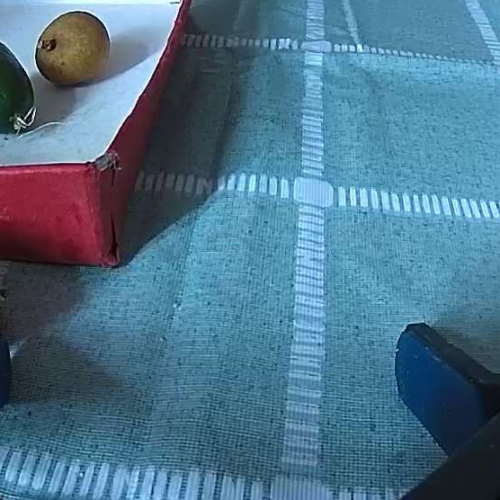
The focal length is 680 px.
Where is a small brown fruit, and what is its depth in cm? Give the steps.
Pixel: (73, 49)
Edges: (45, 78), (101, 22)
Apparent span = √((101 - 45)² + (78 - 22)²) = 79 px
Real span ≈ 3.1 cm
Distance = focal length · real span / apparent span = 680 · 3.1 / 79 = 26.7 cm
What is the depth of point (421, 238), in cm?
19.5
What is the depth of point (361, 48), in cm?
29.5
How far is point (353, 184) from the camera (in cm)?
21.7
